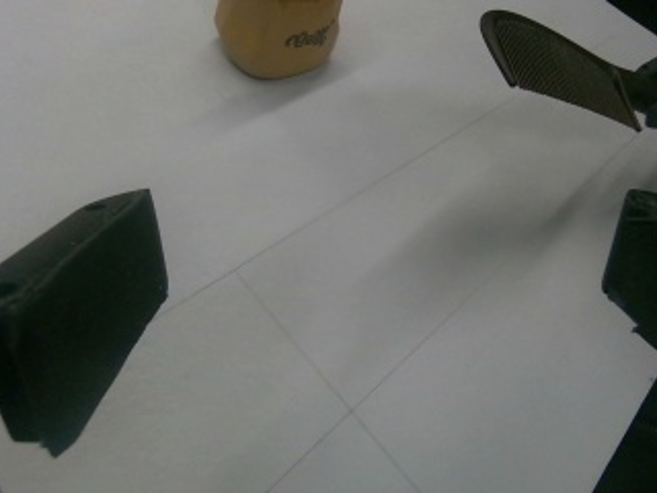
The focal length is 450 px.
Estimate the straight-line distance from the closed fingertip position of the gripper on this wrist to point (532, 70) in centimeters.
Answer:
12.8

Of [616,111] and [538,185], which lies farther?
[538,185]

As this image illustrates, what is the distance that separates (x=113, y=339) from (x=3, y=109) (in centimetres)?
25.4

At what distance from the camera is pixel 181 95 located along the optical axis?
29.3cm

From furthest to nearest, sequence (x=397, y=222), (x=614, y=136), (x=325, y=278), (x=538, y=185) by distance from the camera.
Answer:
(x=614, y=136) > (x=538, y=185) > (x=397, y=222) > (x=325, y=278)

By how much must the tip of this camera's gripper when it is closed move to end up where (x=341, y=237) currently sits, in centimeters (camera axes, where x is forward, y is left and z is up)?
(15.4, 0.4, 0.1)

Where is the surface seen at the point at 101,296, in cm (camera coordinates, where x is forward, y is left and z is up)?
(7.1, 3.5, -0.8)

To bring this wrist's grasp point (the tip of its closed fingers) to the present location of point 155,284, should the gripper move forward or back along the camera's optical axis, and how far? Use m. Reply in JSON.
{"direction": "back", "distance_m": 0.022}

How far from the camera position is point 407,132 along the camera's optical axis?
31.9 cm

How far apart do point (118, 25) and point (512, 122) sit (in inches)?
11.79

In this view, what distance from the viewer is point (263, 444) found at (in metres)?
0.196

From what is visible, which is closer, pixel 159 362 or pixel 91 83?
pixel 159 362

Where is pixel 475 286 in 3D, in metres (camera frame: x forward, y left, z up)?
(0.261, -0.088, -0.024)

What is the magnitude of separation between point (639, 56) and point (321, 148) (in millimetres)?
398

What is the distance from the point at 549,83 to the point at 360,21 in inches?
9.26

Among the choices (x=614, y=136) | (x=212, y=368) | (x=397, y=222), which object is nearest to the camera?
(x=212, y=368)

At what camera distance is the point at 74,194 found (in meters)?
0.242

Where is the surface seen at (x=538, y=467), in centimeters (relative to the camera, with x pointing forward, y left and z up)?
(21.3, -10.4, -10.9)

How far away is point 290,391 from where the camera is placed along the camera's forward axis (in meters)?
0.211

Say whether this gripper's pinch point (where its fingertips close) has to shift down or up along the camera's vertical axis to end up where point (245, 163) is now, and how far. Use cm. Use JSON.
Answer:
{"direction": "up", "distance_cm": 4.6}

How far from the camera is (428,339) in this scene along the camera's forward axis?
23.7 cm

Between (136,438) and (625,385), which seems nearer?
(136,438)

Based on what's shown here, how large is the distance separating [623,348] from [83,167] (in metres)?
0.331

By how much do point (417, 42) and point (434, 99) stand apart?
0.071 m

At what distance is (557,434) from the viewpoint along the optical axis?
0.733 ft

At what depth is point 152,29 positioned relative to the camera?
320 millimetres

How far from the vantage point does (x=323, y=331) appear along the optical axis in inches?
9.00
